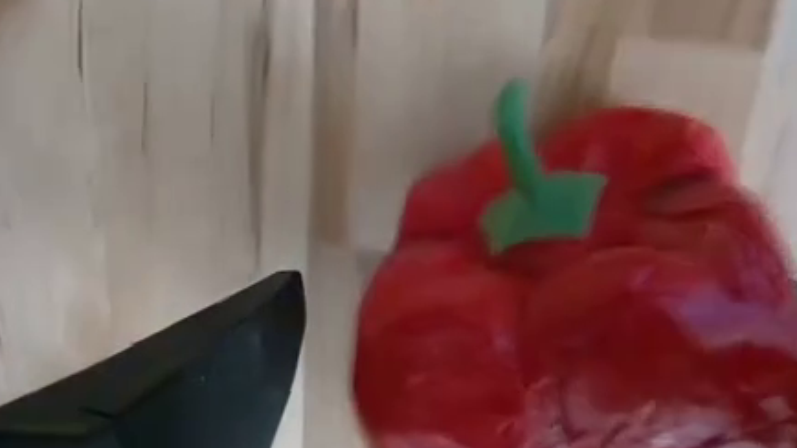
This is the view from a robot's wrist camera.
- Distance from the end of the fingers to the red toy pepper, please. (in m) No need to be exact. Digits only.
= 0.04
